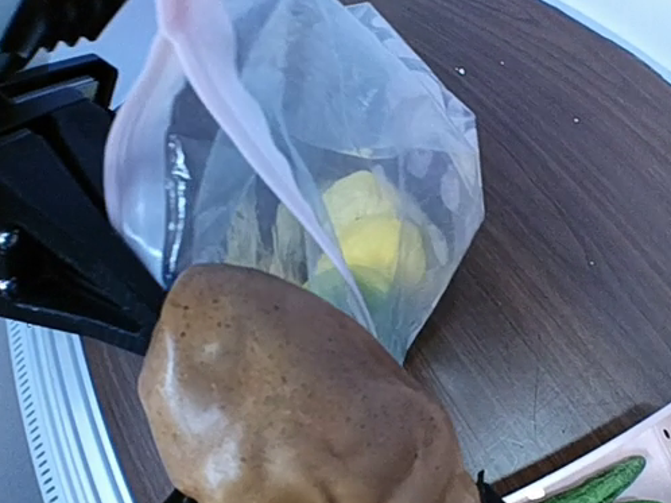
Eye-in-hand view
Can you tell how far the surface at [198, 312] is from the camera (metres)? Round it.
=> The camera is 0.08 m from the surface at [198, 312].
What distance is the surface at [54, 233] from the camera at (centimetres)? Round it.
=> The camera is 10 cm from the surface at [54, 233].
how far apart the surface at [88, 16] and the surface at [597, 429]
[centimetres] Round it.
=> Best guess: 37 cm.
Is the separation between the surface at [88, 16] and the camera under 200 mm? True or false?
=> true
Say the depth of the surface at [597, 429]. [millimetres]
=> Its depth is about 285 mm.
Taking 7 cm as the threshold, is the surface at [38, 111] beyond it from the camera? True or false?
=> true
